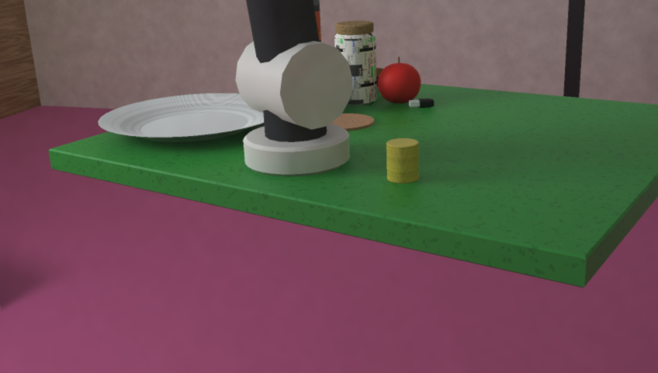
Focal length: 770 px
### How far from the camera would you say point x=265, y=11 is, in cm? Leave out the unit.
85.6

### Could you figure out which of the jar seen at x=359, y=59 and the cylinder seen at x=403, y=160 is farther away?
jar

### Guess how far point x=166, y=317 is from the lens. In cm, please. Leave out the unit.
225.7

